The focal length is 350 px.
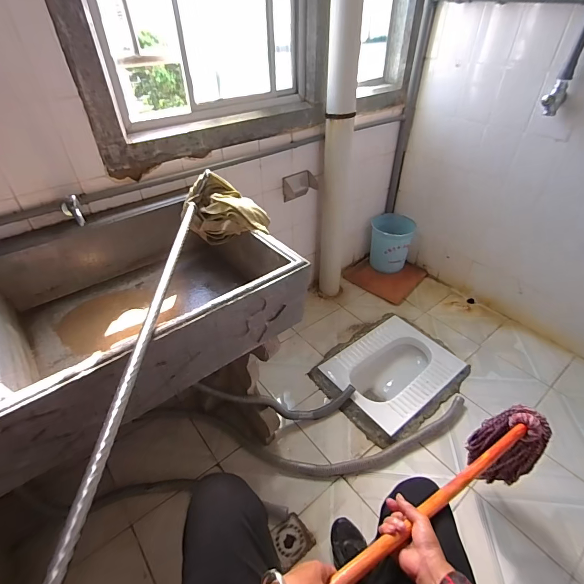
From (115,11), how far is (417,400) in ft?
5.157

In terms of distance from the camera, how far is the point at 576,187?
1.265 metres

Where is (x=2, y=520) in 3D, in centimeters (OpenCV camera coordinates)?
(-72.1, 57.0, 87.2)

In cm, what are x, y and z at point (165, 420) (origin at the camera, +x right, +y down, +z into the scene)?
(-49.4, 50.3, 136.6)

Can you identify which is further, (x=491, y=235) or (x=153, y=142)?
(x=491, y=235)

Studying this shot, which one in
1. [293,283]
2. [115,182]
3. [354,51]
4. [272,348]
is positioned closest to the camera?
[293,283]

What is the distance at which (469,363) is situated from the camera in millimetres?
1552

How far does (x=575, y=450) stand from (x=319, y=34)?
1.716m

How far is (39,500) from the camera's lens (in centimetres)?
93.9

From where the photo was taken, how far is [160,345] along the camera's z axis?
0.661m

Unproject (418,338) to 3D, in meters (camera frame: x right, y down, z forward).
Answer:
(0.593, 0.221, 1.615)

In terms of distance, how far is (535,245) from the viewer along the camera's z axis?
1.478 meters

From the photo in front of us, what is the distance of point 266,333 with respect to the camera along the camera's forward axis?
0.879m

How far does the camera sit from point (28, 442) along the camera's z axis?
60.4cm

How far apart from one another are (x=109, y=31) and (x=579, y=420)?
200.7 centimetres

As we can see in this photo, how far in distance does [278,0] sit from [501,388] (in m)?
1.670

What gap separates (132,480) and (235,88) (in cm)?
140.1

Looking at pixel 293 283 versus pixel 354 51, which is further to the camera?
pixel 354 51

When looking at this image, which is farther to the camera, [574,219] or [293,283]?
[574,219]

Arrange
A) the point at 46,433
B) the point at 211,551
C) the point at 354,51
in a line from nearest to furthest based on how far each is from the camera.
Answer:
the point at 211,551
the point at 46,433
the point at 354,51

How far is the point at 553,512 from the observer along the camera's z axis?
106.1cm

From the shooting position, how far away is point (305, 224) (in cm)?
165.1

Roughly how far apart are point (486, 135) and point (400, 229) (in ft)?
1.890
